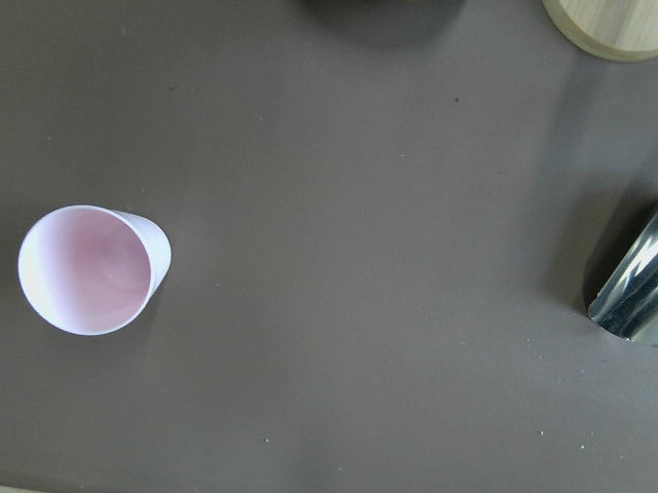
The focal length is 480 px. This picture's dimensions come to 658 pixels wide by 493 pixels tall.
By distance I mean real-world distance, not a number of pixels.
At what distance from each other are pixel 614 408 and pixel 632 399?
1.8 cm

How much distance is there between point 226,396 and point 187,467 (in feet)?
0.22

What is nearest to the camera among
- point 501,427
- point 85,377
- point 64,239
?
point 64,239

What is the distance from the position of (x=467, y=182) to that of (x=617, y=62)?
14.7 cm

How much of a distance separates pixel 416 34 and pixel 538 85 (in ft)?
0.33

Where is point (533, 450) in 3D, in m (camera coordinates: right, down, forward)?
(0.171, 0.174, 0.401)

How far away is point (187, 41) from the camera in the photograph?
0.34 m

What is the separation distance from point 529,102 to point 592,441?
0.29 m

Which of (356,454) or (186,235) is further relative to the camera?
(356,454)

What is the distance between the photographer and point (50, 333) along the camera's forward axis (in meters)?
0.36

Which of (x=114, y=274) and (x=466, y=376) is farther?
(x=466, y=376)

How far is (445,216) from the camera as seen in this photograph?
0.37 metres

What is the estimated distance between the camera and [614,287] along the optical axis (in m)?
0.37

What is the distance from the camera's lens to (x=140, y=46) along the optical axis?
0.34 meters

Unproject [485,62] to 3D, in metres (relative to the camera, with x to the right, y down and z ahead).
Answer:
(0.117, -0.137, 0.357)

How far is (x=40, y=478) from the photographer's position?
0.38 m

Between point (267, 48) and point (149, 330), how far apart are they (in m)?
0.23

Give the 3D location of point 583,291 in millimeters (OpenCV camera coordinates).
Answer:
(205, 38, 385)

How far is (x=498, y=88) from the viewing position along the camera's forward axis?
36.0cm

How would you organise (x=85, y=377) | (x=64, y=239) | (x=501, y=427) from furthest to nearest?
(x=501, y=427) > (x=85, y=377) > (x=64, y=239)

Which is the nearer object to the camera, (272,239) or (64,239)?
(64,239)

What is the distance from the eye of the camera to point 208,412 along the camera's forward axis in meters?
0.38

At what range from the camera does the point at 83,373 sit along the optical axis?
368 millimetres
